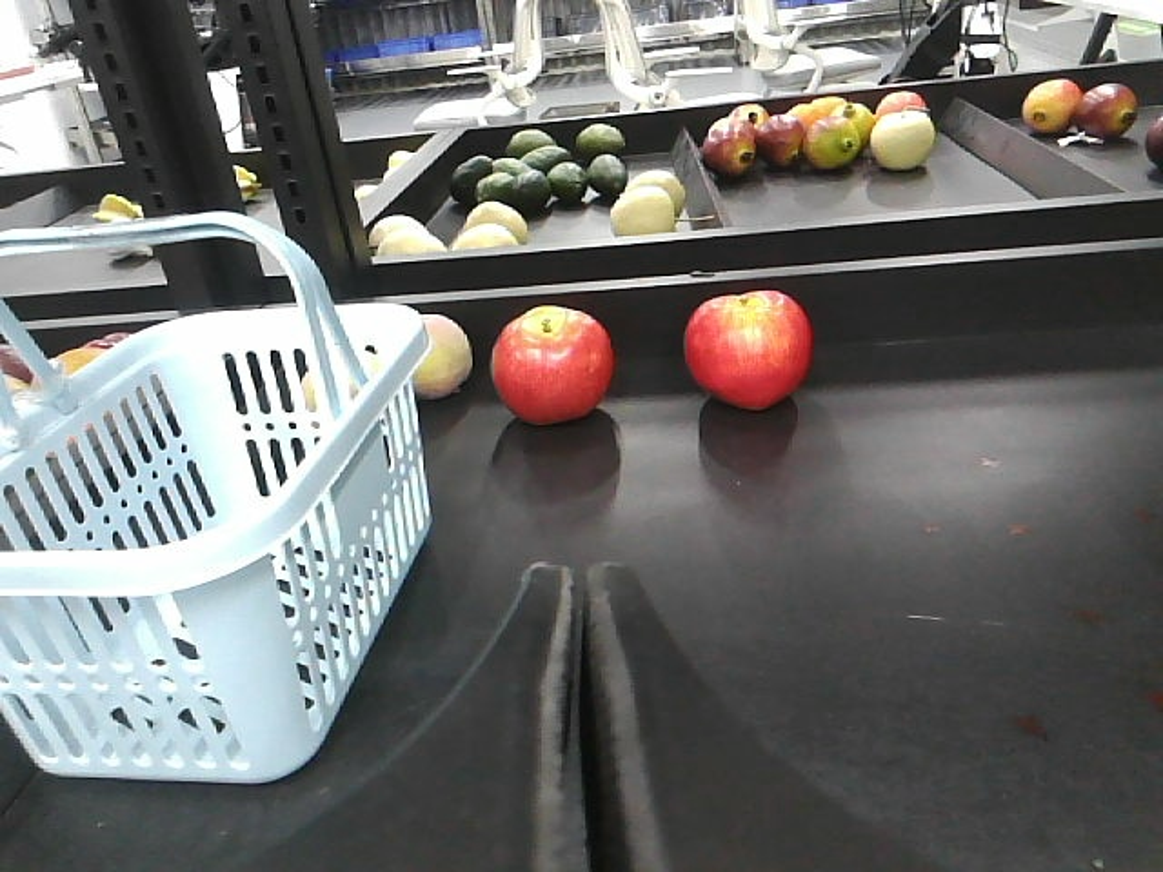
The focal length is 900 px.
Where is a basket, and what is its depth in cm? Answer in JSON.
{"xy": [151, 553], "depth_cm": 33.9}
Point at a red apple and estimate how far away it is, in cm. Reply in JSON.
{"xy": [749, 340], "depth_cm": 66.7}
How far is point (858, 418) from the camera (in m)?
0.678
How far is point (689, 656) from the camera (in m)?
0.475
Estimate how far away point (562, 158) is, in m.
1.399
